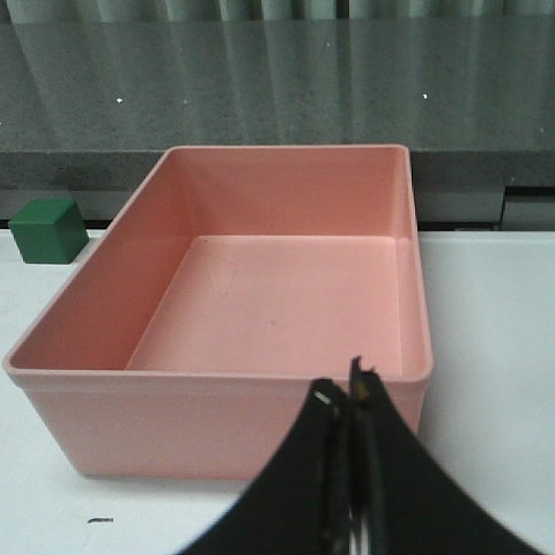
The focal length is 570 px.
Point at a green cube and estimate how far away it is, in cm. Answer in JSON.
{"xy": [50, 229], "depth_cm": 56.6}
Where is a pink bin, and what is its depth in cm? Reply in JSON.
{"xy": [219, 434], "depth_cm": 34.0}
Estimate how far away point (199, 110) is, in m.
0.69
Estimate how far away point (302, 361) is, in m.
0.46
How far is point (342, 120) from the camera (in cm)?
64.8
